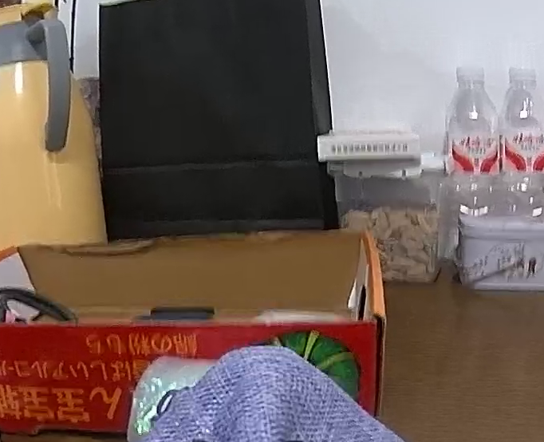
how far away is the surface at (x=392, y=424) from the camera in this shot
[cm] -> 30.7 cm.
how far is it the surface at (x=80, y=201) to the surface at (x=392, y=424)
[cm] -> 38.8 cm.
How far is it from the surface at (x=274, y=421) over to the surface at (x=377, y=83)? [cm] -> 60.9 cm.
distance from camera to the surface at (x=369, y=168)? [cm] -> 56.3 cm.
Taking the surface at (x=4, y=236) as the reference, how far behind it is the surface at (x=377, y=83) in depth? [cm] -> 15.2 cm.
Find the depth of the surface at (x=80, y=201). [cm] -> 56.7 cm.
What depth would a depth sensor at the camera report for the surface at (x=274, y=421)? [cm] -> 14.1 cm.
